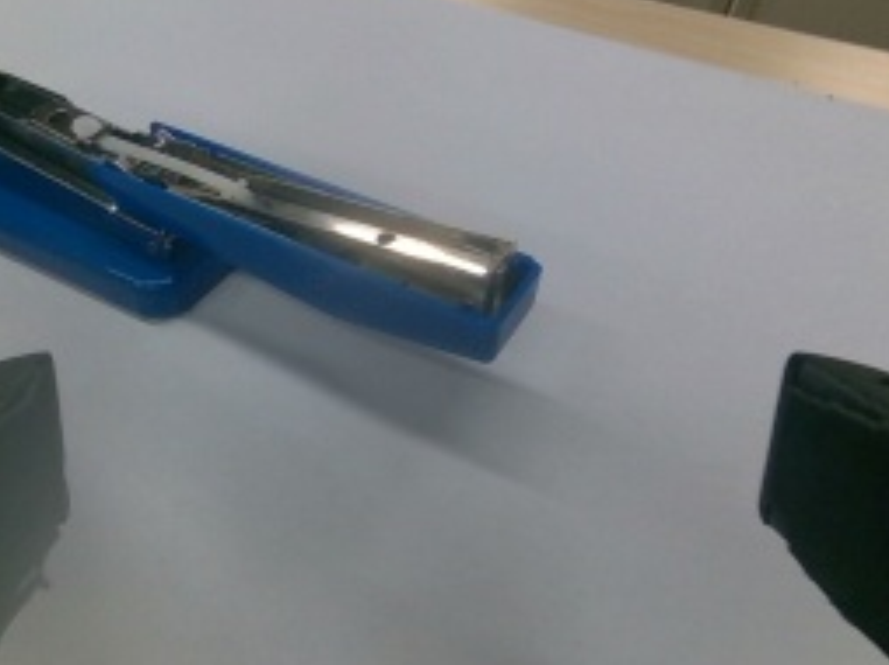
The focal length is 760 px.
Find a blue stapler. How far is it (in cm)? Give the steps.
Location: (134, 211)
Opposite edges: (148, 318), (214, 144)
Size in the image = √((214 - 148)² + (318 - 144)²) = 186 px
Physical size ≈ 4.8 cm
Distance = focal length · physical size / size in the image = 760 · 4.8 / 186 = 19.6 cm
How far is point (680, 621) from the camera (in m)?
0.14
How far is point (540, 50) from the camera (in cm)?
30.1
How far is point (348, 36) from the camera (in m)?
0.31
